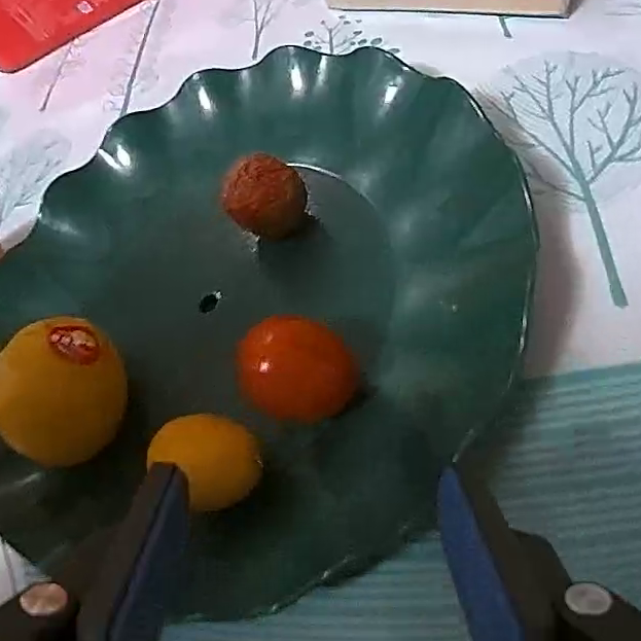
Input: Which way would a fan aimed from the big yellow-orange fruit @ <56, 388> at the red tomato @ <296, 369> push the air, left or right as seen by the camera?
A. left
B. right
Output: B. right
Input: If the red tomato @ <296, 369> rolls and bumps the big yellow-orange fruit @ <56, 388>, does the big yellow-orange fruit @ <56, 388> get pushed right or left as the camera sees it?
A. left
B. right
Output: A. left
